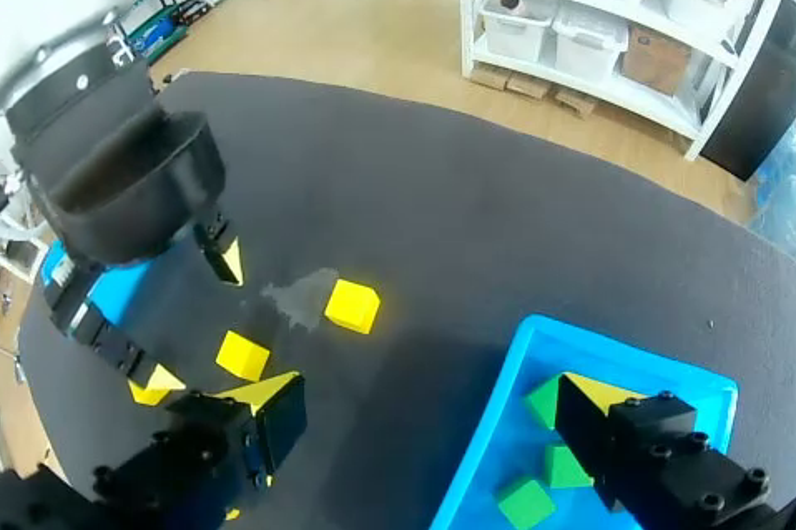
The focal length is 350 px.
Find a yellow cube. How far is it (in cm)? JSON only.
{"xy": [353, 308], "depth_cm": 25.2}
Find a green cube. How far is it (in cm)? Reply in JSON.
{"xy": [525, 504], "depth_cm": 17.8}
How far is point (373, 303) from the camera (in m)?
0.261
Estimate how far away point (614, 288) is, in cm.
27.6
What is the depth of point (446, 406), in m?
0.245
